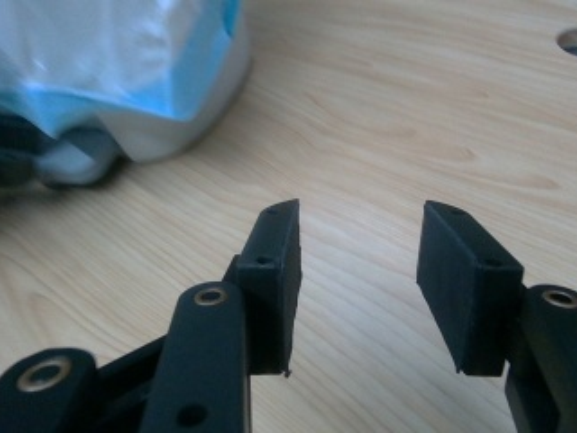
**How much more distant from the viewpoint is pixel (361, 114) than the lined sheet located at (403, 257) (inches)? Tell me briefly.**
This image doesn't seem to have a lined sheet in it.

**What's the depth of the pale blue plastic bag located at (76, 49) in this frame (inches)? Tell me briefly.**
Roughly 8.0 inches from the viewpoint.

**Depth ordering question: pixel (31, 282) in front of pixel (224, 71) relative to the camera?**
yes

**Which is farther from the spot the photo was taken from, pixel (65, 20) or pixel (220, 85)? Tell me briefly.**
Pixel (220, 85) is further.

